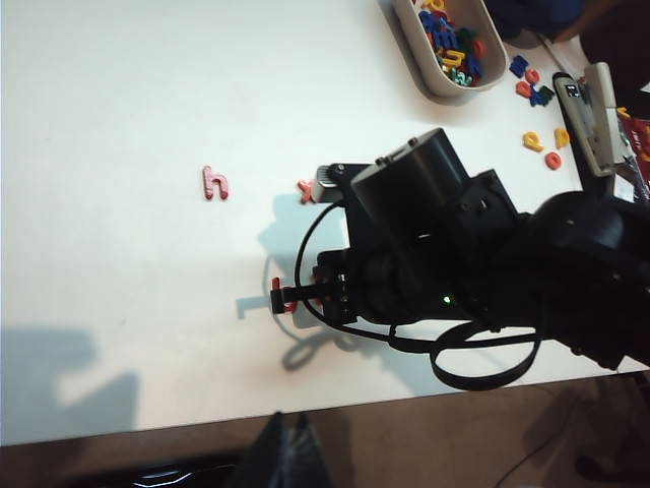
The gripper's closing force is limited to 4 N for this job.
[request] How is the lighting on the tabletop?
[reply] Bright, with soft shadows
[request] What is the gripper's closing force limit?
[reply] The closing force limit is 4 N.
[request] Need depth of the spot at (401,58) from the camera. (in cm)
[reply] 58.1
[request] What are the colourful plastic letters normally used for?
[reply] They are normally used to help children learn letters and spelling.
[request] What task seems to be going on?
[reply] Robot arm handling toy letters
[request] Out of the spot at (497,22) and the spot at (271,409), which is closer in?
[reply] spot at (271,409)
